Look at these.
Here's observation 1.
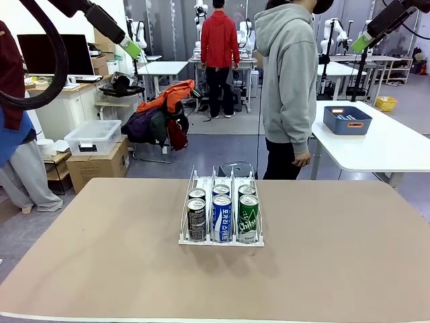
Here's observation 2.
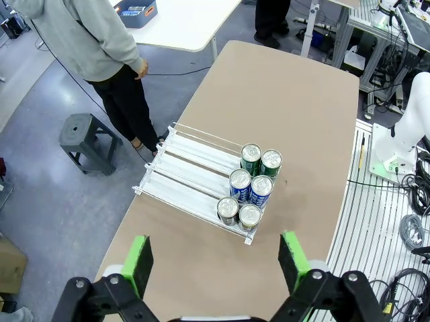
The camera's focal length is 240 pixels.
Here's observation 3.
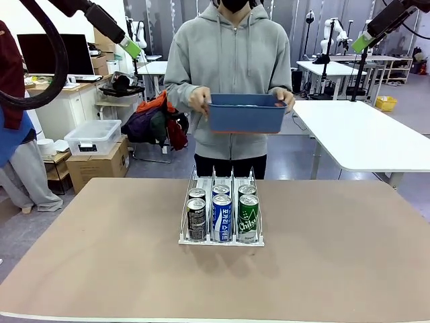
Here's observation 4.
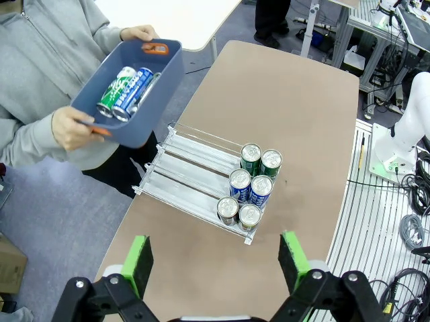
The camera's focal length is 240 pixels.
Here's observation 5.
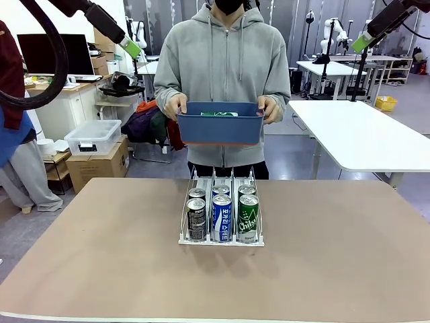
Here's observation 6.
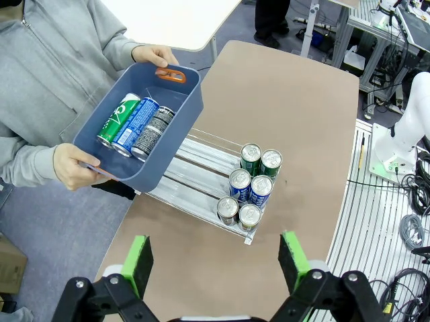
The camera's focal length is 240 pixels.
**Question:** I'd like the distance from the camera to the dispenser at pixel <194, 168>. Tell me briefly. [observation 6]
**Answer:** Close to 73.8 centimetres.

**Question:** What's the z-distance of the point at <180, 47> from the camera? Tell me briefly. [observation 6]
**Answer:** About 100.9 centimetres from the camera.

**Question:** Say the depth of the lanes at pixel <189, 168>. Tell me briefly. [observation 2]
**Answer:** The depth is 73.9 centimetres.

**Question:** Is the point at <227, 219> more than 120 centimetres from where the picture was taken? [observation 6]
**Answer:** no

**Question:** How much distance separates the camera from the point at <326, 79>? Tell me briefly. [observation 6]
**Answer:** About 86.2 centimetres from the camera.

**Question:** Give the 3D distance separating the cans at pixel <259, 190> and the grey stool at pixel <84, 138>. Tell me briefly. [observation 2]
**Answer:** About 131.6 centimetres, straight-line.

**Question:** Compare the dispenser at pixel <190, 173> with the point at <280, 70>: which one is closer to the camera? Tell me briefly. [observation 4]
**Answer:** It looks like the dispenser at pixel <190, 173> is nearer.

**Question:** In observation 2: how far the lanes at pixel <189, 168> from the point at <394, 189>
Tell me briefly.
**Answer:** About 80.4 centimetres.

